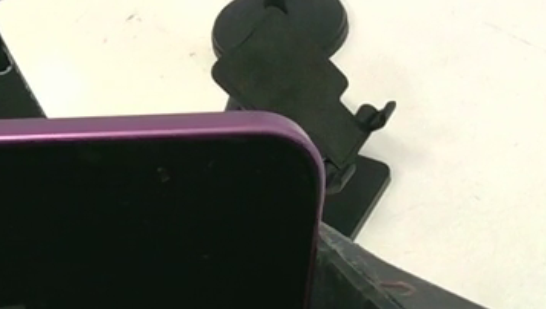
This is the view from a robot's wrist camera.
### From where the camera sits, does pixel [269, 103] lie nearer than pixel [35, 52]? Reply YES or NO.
YES

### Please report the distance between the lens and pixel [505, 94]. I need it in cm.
Approximately 49.7 centimeters

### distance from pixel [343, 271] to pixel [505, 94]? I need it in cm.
Approximately 41.1 centimeters

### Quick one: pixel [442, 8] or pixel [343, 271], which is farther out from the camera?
Pixel [442, 8]

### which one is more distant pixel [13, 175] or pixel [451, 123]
Pixel [451, 123]

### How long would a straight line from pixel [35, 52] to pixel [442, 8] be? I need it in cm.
Approximately 36.4 centimeters

